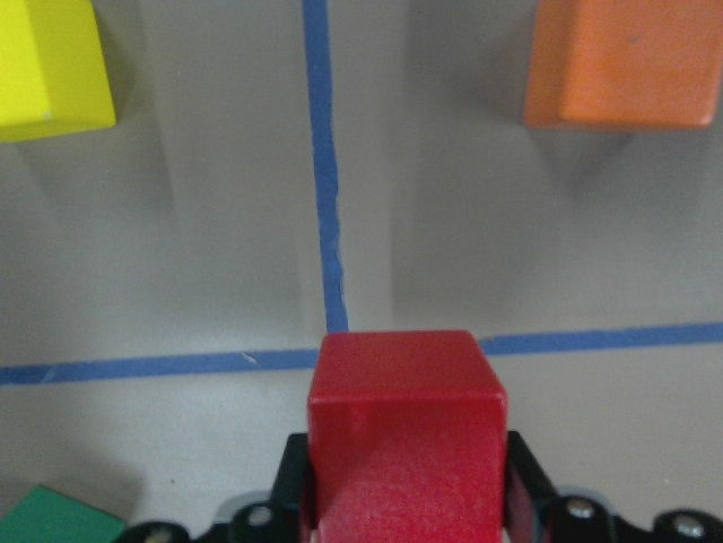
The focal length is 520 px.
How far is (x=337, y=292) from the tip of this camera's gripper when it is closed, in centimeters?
9.2

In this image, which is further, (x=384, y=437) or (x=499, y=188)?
(x=499, y=188)

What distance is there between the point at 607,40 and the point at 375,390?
0.127 metres

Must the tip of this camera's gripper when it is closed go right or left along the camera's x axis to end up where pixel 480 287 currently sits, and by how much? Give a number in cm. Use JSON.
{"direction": "right", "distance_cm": 4.0}

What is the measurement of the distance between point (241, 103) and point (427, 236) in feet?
0.315

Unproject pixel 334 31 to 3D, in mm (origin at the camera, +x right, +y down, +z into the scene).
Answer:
(-11, -97, 209)

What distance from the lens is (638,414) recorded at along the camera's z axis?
24.4 cm

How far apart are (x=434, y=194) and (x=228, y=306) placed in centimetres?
10.4

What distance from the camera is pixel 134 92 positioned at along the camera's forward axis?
0.710ft

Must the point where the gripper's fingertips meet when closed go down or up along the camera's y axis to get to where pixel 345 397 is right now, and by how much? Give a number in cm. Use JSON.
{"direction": "up", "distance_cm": 2.7}

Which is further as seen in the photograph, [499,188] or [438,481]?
[499,188]

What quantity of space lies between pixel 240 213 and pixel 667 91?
16.5 centimetres

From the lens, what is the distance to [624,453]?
0.249 m

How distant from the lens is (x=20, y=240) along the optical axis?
23.3 centimetres

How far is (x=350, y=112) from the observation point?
217mm

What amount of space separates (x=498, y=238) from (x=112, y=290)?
0.570 feet

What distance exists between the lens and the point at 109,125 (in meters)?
0.215

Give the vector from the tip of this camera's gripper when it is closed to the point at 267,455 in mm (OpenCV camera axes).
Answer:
(-59, 30, 94)

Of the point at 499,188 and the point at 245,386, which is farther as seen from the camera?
the point at 245,386

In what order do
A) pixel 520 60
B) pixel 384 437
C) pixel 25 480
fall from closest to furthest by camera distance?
1. pixel 384 437
2. pixel 520 60
3. pixel 25 480

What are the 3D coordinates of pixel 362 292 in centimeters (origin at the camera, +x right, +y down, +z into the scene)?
(0.0, 0.9, 23.4)

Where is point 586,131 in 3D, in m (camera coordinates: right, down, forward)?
(0.092, -0.058, 0.215)

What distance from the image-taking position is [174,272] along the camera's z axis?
23.5cm

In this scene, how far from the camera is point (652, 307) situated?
9.13 inches

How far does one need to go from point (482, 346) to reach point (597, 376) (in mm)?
55

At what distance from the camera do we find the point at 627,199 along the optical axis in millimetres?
221

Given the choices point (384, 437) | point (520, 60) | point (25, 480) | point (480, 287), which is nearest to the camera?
point (384, 437)
